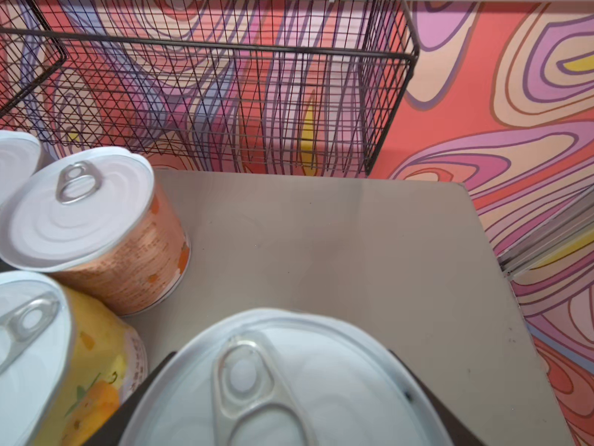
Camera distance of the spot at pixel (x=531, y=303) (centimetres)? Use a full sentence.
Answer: The distance from the camera to the spot at pixel (x=531, y=303) is 55.9 cm.
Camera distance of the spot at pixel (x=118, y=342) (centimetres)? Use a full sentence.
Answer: The distance from the camera to the spot at pixel (x=118, y=342) is 11.1 cm.
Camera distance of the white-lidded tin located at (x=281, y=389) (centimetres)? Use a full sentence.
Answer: The distance from the camera to the white-lidded tin located at (x=281, y=389) is 7.3 cm.
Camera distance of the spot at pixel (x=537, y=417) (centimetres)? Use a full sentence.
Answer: The distance from the camera to the spot at pixel (x=537, y=417) is 13.3 cm.
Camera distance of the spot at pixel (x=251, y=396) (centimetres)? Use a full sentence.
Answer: The distance from the camera to the spot at pixel (x=251, y=396) is 7.2 cm.
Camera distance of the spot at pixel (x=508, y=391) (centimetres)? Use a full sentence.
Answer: The distance from the camera to the spot at pixel (x=508, y=391) is 13.8 cm.
